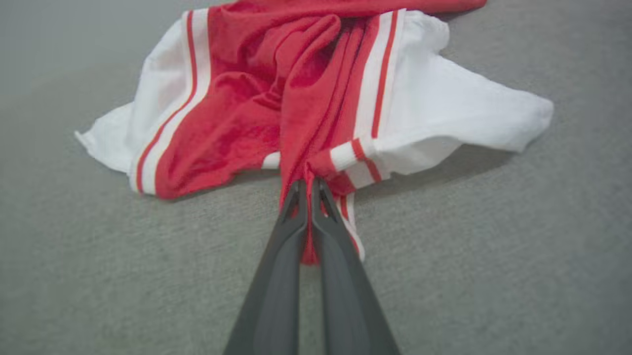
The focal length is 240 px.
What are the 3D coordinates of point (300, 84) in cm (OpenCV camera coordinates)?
(-0.9, -5.0, 13.9)

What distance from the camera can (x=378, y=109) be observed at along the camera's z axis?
121 millimetres

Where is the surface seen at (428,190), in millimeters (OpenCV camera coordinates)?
(59, 10, 126)

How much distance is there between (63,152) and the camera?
0.170 metres

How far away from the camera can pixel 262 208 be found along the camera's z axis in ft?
0.414

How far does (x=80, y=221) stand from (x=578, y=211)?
0.268 metres

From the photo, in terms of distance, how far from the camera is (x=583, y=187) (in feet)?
0.391

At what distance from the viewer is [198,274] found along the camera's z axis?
0.368 ft

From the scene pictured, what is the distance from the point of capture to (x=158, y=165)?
0.139 m

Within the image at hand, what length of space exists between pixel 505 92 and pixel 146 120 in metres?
0.229

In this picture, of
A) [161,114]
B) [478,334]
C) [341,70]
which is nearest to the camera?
[478,334]

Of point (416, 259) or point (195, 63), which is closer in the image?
point (416, 259)

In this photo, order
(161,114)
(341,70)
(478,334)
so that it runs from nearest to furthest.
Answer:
1. (478,334)
2. (341,70)
3. (161,114)

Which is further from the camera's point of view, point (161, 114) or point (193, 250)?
point (161, 114)

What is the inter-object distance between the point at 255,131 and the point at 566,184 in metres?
0.173

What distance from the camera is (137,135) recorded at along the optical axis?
0.160m

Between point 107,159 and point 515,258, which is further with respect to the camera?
point 107,159

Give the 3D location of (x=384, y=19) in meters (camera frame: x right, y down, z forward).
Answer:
(0.043, -0.094, 0.148)

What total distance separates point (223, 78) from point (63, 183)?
12.6cm

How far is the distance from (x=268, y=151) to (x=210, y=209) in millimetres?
46

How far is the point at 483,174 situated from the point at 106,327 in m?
0.198

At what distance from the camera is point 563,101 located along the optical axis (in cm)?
14.8

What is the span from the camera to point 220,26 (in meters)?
0.172
